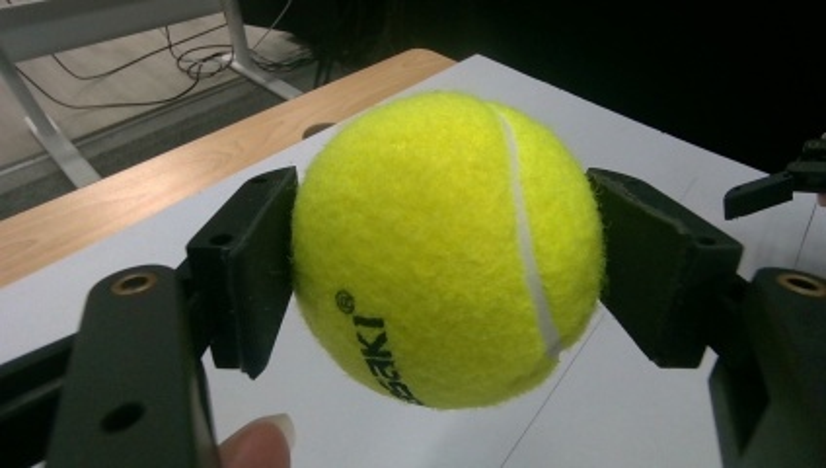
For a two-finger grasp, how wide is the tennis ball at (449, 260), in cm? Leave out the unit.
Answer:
6.5
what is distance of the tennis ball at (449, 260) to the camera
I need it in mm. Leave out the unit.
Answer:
74
